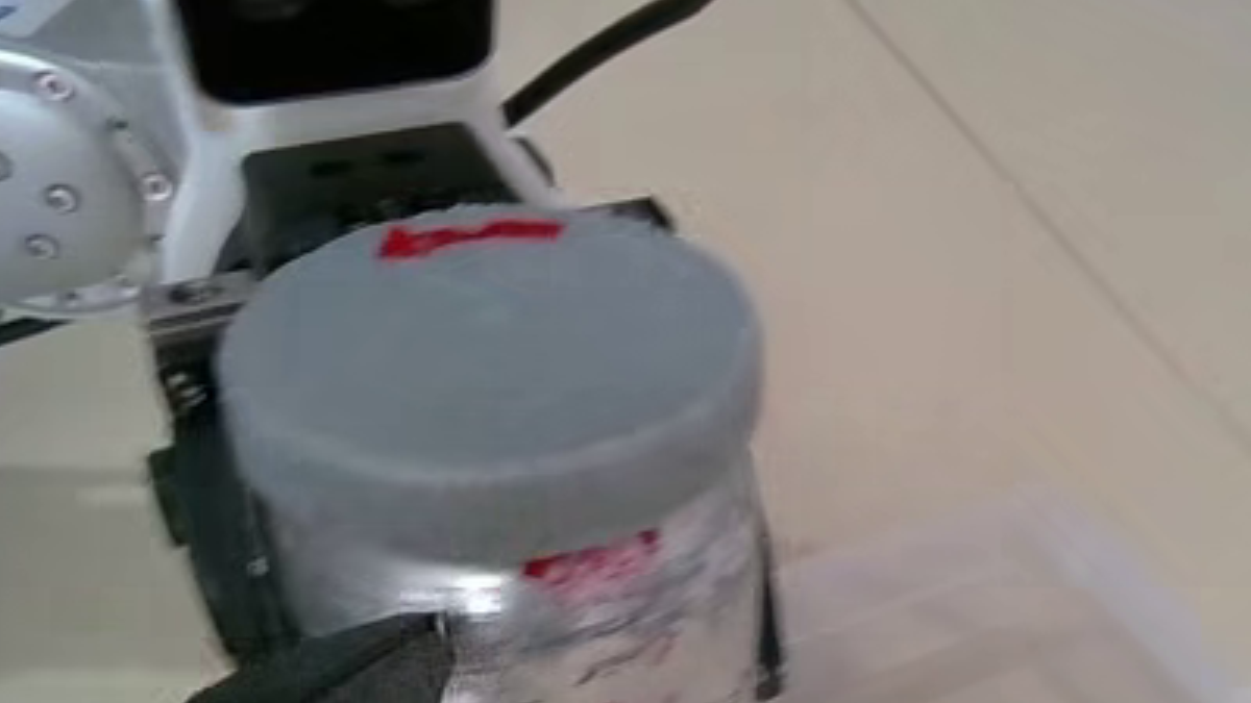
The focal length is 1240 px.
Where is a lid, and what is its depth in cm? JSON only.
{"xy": [464, 382], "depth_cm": 10.7}
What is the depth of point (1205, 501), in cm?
38.9
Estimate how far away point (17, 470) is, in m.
0.334
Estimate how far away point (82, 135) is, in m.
0.220
